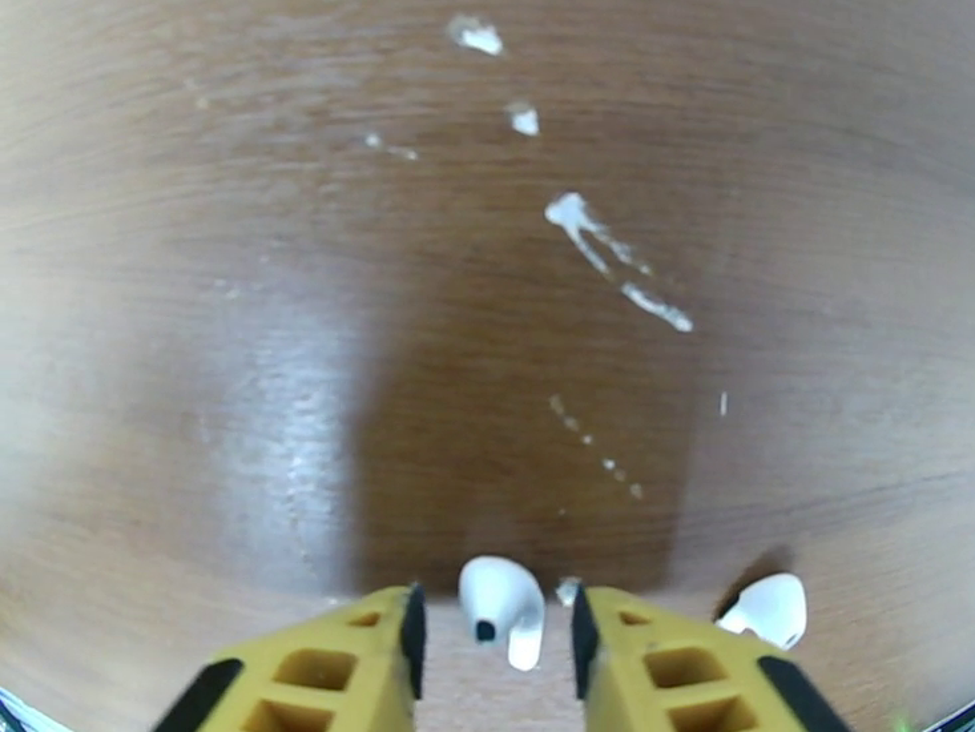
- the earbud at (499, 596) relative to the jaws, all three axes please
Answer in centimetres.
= left: 0.4 / up: 0.1 / forward: 0.2
